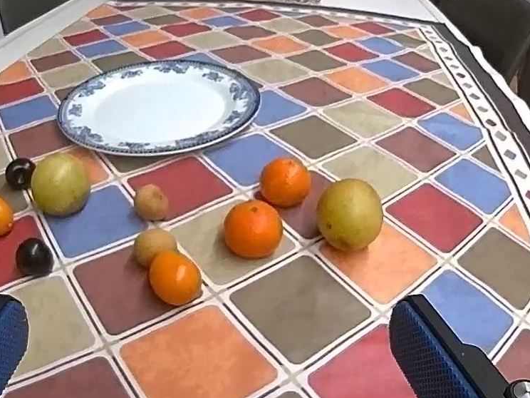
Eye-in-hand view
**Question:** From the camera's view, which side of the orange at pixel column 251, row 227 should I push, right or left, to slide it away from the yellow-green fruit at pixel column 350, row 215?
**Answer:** right

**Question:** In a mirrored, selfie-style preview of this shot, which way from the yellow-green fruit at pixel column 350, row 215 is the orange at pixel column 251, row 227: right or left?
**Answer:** right

